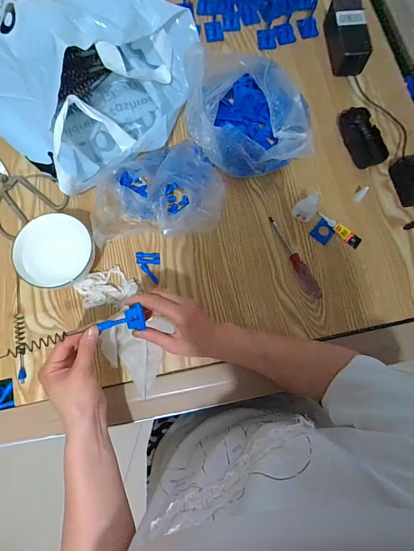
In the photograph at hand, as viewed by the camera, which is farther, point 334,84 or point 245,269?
point 334,84

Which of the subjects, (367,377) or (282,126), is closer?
(367,377)

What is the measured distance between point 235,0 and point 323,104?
0.277 m

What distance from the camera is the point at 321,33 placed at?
0.597 metres

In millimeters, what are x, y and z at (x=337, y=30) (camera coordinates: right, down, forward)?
(234, -439, 555)

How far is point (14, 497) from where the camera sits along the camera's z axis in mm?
1121

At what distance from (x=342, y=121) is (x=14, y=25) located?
0.529m

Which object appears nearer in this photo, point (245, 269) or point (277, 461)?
point (277, 461)

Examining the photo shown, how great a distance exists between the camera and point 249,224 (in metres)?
0.516

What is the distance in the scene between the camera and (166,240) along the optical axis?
1.679ft

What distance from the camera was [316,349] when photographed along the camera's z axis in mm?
461

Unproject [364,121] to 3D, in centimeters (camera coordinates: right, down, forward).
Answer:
(27.6, -26.9, 54.2)

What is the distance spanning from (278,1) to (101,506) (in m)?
0.874

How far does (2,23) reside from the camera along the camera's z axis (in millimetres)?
418

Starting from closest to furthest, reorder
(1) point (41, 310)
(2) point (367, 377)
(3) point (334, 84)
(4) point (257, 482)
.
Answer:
(4) point (257, 482) → (2) point (367, 377) → (1) point (41, 310) → (3) point (334, 84)

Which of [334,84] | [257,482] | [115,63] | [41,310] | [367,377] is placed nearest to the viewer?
[257,482]

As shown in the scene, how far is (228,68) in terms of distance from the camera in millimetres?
494

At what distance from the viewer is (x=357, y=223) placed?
1.691ft

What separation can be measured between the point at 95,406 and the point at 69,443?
46mm

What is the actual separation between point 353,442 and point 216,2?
30.63 inches

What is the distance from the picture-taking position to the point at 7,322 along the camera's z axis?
0.480m

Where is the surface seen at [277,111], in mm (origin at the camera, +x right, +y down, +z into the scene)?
(118, -273, 516)

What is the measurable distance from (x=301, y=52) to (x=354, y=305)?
50.4 cm
